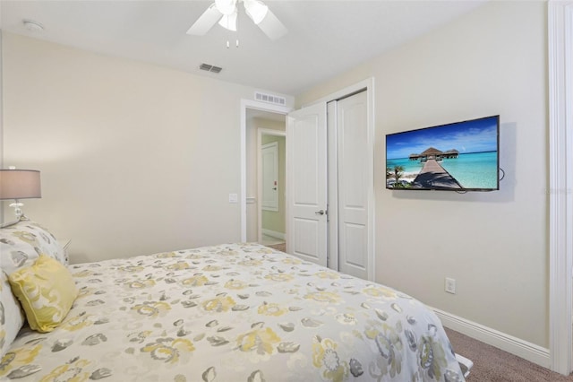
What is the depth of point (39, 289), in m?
1.041
